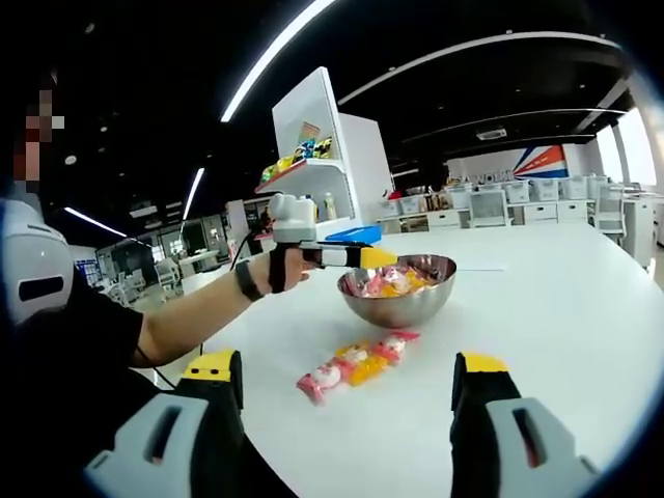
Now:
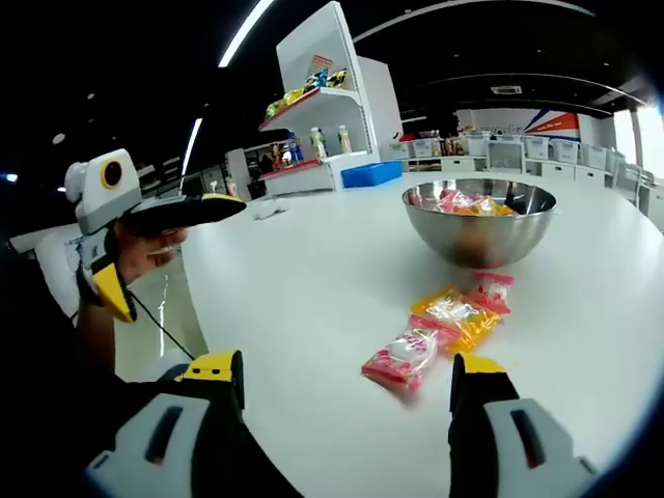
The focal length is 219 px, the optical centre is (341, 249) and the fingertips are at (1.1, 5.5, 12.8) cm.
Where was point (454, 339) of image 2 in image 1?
[352, 373]
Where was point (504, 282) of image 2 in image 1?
[408, 338]
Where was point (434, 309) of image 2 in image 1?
[346, 355]
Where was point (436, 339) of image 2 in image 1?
[338, 371]
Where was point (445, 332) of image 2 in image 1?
[347, 368]
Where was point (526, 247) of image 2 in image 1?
[431, 309]
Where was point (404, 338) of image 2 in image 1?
[321, 369]
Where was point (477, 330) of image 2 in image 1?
[369, 369]
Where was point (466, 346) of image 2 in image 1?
[359, 377]
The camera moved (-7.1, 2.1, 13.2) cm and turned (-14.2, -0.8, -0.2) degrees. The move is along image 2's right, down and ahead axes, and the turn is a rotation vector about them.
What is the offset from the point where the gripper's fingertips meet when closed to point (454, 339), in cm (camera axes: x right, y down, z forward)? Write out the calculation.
In image 1: (352, 373)
Lens distortion: too large to triangulate
Estimated depth ≈ 14.2 cm
Right of the camera ≈ 8.7 cm
Down from the camera ≈ 6.9 cm
Offset = (right, down, depth) − fingertips = (8.7, 6.9, 14.2) − (1.1, 5.5, 12.8) = (7.6, 1.4, 1.4) cm
Between the fingers? no
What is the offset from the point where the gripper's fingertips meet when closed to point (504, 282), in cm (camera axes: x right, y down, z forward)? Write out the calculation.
In image 1: (408, 338)
Lens distortion: too large to triangulate
Estimated depth ≈ 18.1 cm
Right of the camera ≈ 17.0 cm
Down from the camera ≈ 3.4 cm
Offset = (right, down, depth) − fingertips = (17.0, 3.4, 18.1) − (1.1, 5.5, 12.8) = (15.9, -2.1, 5.3) cm
Between the fingers? no
